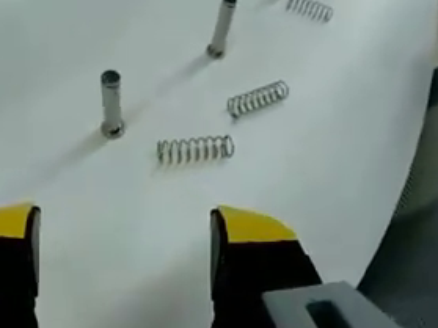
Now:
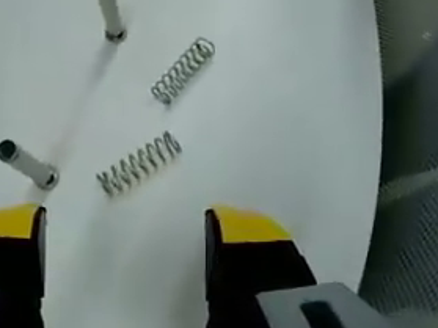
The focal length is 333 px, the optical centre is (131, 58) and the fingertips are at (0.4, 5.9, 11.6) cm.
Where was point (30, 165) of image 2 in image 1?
[117, 105]
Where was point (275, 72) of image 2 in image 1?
[326, 134]
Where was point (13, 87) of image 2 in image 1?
[116, 52]
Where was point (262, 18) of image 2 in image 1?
[332, 91]
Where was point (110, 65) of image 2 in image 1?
[201, 71]
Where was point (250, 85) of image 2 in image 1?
[303, 134]
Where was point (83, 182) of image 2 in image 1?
[143, 144]
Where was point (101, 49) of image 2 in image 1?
[198, 57]
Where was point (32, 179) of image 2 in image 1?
[102, 123]
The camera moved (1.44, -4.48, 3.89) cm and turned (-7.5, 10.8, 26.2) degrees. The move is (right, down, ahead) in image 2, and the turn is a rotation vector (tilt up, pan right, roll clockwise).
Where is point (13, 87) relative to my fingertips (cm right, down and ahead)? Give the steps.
Match in image 1: (116, 52)
Lens distortion: small
With the camera's turn undone = (116, 52) rotated by (7.5, -10.8, -26.2) degrees = (42, 31)
Shift in y = 31 - 87 = -56 px
Pixels from centre = 31 - 58 = -27 px
Depth = (focal length * move down - pixels from centre * move ahead) / shift = (333 * (-4.48) - (-27) * 3.89) / (-56) = (-1491.84 - (-105.03)) / (-56) = -1386.81 / (-56) = 24.8 cm
Right of the camera: about -9.2 cm
Down from the camera: about 2.2 cm
Offset = (right, down, depth) - fingertips = (-9.2, 2.2, 24.8) - (0.4, 5.9, 11.6) = (-9.6, -3.7, 13.2) cm
Between the fingers? no
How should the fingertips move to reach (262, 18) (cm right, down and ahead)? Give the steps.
Match in image 1: (332, 91)
Lens distortion: too large to triangulate
Depth by eye: about 24.4 cm
Right of the camera: about 10.3 cm
Down from the camera: about -3.1 cm
Offset = (right, down, depth) - fingertips = (10.3, -3.1, 24.4) - (0.4, 5.9, 11.6) = (9.9, -9.0, 12.8) cm
Between the fingers? no
